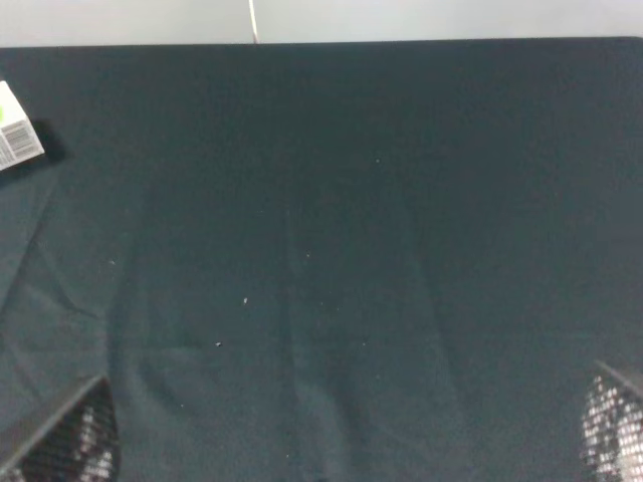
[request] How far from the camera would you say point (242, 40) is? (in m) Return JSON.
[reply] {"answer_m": 0.654}
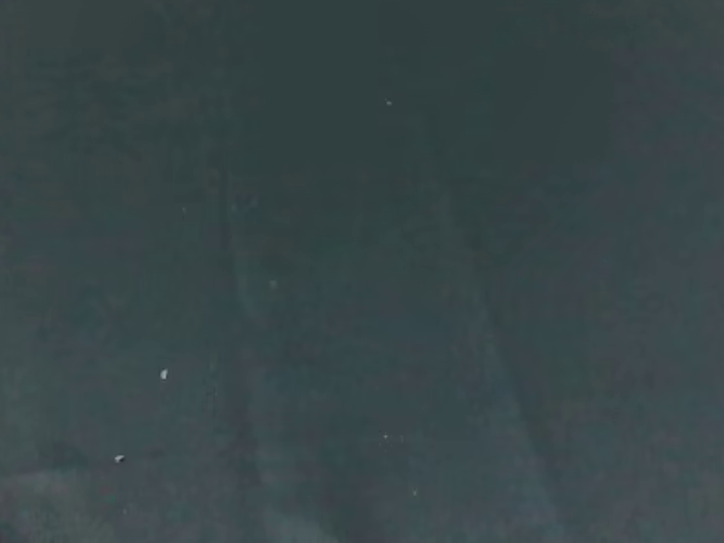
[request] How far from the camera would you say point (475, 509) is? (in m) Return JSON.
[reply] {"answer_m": 0.399}
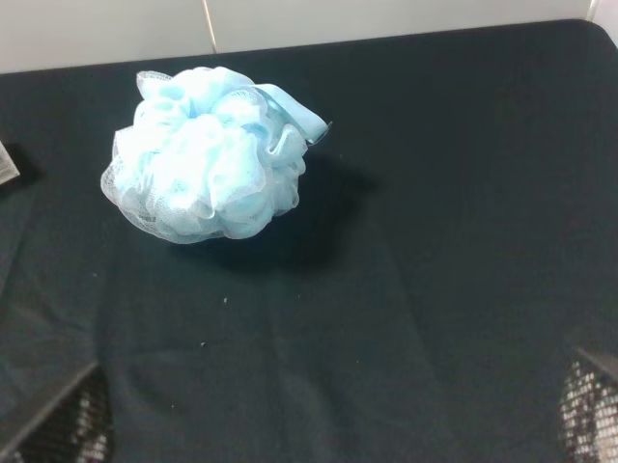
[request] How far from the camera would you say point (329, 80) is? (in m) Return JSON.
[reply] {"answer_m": 0.612}
